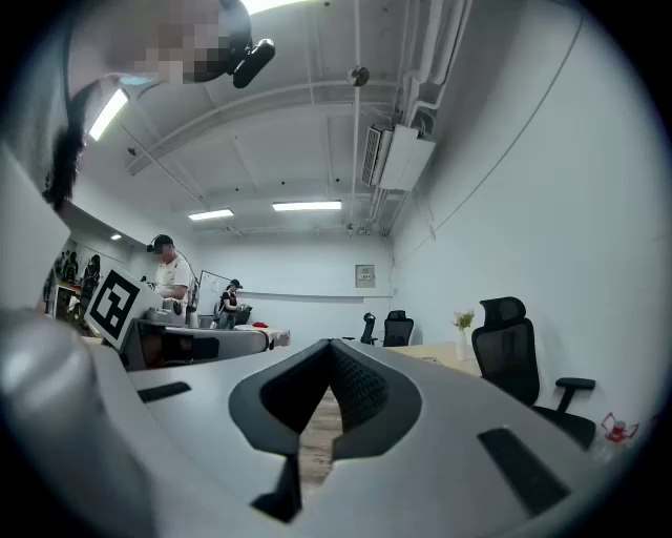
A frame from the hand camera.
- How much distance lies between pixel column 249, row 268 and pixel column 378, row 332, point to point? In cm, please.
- roughly 355.1 cm
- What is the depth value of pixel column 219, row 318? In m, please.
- roughly 2.561 m
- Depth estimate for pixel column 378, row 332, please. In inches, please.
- roughly 132.0 in
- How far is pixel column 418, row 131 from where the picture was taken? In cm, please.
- roughly 128.1 cm
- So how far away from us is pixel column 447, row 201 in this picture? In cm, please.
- roughly 156.1 cm
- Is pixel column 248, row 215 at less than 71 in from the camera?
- no
